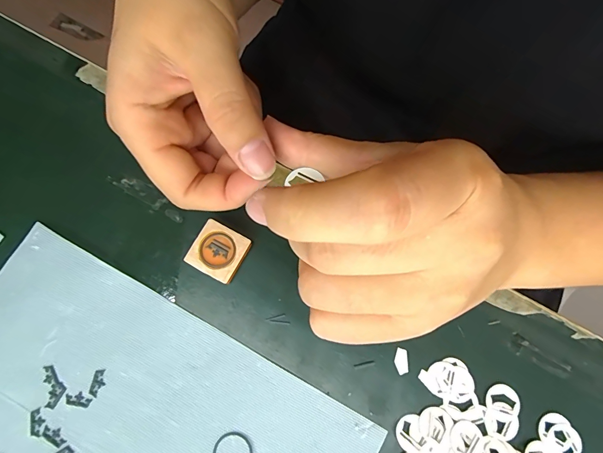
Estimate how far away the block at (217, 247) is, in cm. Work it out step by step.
Edge pixels: (230, 228), (204, 273)
True span ≈ 3.1 cm
Apparent span = √((230 − 204)² + (273 − 228)²) = 52 px
Focal length ≈ 360 px
Distance from the camera = focal length × true span ÷ apparent span = 360 × 3.1 ÷ 52 = 21.5 cm
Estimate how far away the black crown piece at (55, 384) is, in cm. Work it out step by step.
Edge pixels: (51, 365), (53, 409)
True span ≈ 2.4 cm
Apparent span = √((53 − 51)² + (409 − 365)²) = 44 px
Distance from the camera = focal length × true span ÷ apparent span = 360 × 2.4 ÷ 44 = 19.6 cm
